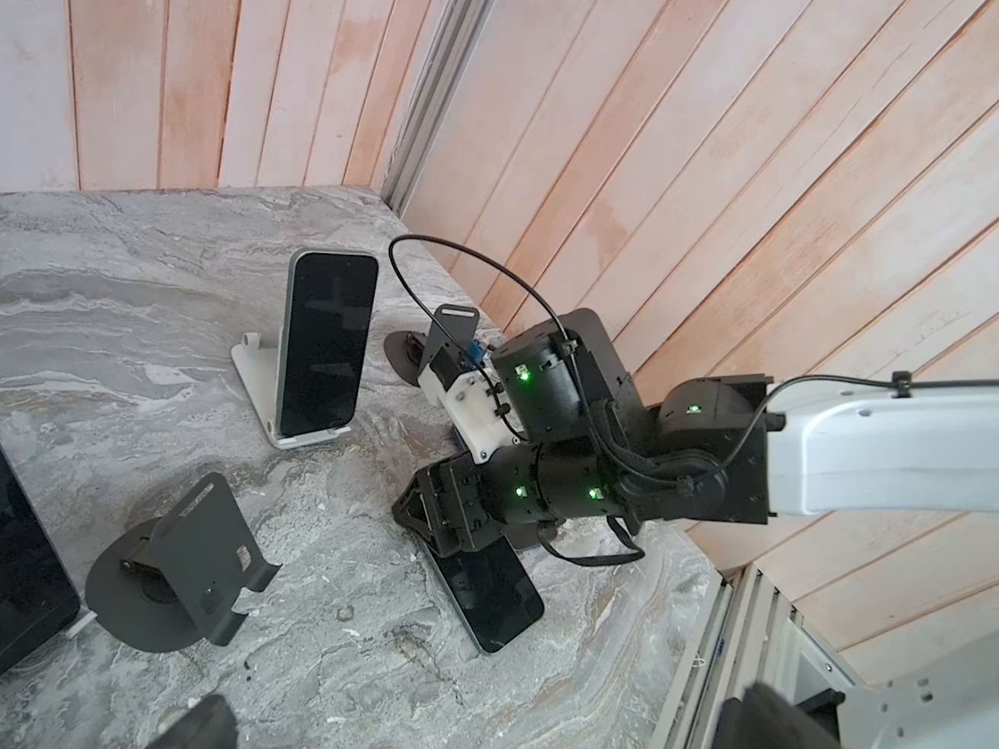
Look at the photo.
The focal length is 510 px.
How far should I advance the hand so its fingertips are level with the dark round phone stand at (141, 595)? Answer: Approximately 7.3 in.
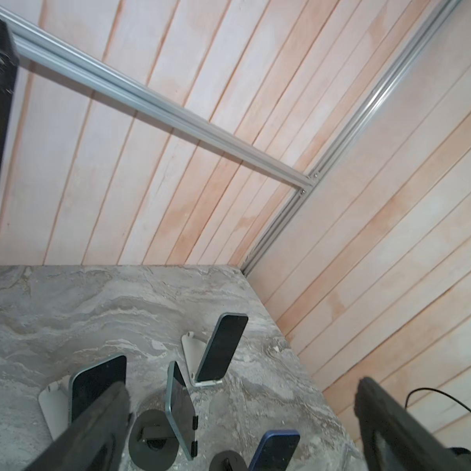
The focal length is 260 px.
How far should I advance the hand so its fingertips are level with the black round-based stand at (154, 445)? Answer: Approximately 7.1 in.
